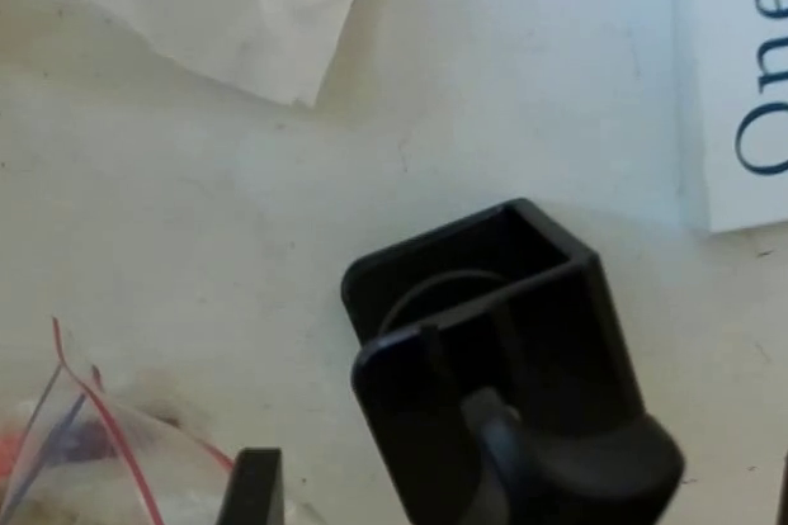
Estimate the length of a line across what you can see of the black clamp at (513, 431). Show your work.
Real size ≈ 5.2 cm
Opposite edges: (393, 480), (636, 383)
Size in pixels = √((636 - 393)² + (480 - 383)²) = 262 px
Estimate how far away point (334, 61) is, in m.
0.229
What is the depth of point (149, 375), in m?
0.254
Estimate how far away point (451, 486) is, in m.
0.188
